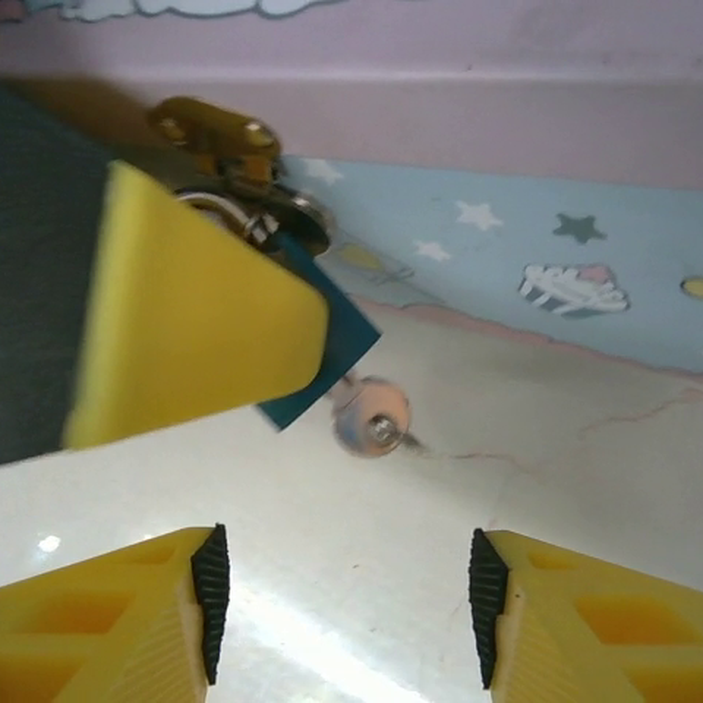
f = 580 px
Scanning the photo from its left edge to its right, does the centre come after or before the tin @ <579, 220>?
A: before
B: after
A: before
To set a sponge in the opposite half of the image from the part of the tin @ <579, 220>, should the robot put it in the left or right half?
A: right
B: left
B: left
